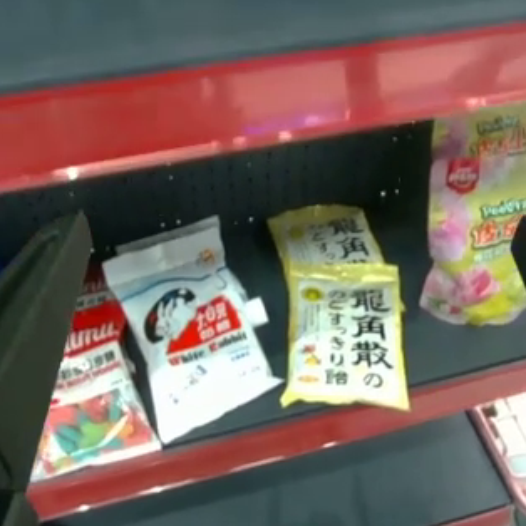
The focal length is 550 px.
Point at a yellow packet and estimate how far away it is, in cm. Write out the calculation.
Pixel: (344, 340)
Edges: (289, 333), (401, 336)
Span in pixels = √((401 - 289)² + (336 - 333)²) = 112 px
Real span ≈ 12.4 cm
Depth = focal length · real span / span in pixels = 550 · 12.4 / 112 = 60.9 cm
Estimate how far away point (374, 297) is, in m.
0.646
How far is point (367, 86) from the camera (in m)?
0.263
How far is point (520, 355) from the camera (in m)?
0.625
